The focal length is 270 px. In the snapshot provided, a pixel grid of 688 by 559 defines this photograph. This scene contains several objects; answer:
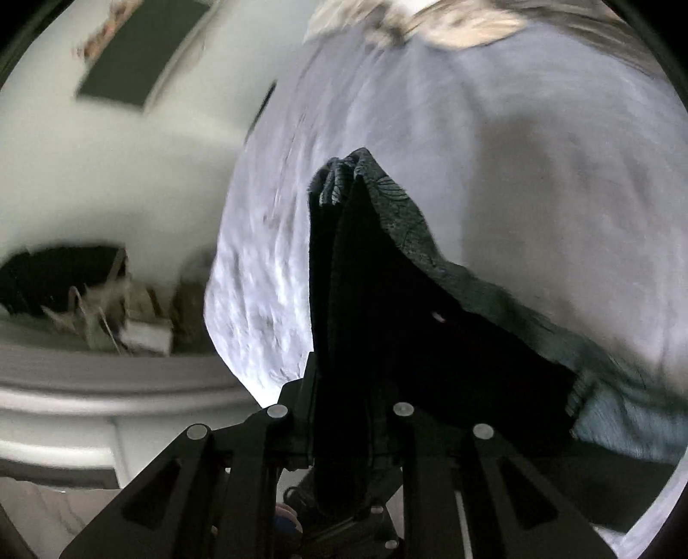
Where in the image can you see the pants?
(387,310)

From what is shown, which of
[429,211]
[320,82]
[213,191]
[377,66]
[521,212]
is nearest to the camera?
[521,212]

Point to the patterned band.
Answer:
(379, 189)

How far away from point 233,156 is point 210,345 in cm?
92.8

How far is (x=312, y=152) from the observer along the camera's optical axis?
0.435 meters

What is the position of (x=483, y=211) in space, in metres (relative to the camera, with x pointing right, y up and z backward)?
(0.160, 0.089, -0.249)

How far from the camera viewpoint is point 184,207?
1.098 m

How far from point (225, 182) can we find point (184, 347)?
2.697 feet

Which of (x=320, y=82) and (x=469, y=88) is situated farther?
(x=320, y=82)

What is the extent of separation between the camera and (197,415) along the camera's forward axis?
799mm

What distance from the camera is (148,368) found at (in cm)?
76.7

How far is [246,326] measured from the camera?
51.1 centimetres

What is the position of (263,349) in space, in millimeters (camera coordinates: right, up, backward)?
(-132, -103, -457)

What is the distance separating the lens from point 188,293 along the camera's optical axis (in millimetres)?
1069

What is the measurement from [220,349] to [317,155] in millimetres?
486

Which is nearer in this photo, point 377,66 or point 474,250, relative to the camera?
point 474,250

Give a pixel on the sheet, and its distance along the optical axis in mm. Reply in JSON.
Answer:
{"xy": [516, 150], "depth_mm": 218}

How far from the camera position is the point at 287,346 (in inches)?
16.66

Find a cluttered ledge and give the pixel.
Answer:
[107,310]

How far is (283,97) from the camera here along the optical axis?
0.526m

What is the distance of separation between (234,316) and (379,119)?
18.83 inches
